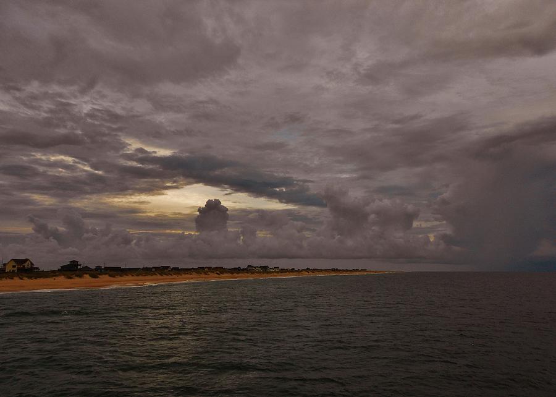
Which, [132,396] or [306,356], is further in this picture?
[306,356]

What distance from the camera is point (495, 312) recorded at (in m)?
60.4

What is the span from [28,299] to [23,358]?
5353cm

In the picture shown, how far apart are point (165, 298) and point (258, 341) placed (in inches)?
1924

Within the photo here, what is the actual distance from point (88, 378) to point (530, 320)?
197 ft

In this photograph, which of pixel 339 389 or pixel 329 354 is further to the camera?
pixel 329 354

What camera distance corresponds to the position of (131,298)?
7800cm

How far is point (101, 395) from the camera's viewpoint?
21.0 meters

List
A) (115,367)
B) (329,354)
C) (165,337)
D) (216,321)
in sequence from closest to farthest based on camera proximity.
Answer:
(115,367)
(329,354)
(165,337)
(216,321)

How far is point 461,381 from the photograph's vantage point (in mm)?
24906

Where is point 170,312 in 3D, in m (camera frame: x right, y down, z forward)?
(-17.96, 18.99, 55.97)

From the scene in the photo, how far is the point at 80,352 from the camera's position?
3070cm

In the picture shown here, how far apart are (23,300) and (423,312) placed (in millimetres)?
79375

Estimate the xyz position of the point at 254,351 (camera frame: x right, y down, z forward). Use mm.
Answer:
(-2253, 14486, 31828)

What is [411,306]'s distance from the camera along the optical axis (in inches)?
2704

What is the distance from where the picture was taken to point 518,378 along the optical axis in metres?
25.8

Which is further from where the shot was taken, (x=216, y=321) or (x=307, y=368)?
(x=216, y=321)

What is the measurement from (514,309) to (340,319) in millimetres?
40037

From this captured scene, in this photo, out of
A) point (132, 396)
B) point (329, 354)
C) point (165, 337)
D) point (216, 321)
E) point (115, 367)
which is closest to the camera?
point (132, 396)

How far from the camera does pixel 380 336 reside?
39250mm

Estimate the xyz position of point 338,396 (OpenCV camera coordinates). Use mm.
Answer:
(3889, 12613, 21469)

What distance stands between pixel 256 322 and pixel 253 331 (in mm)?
6338

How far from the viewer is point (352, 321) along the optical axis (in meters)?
49.0
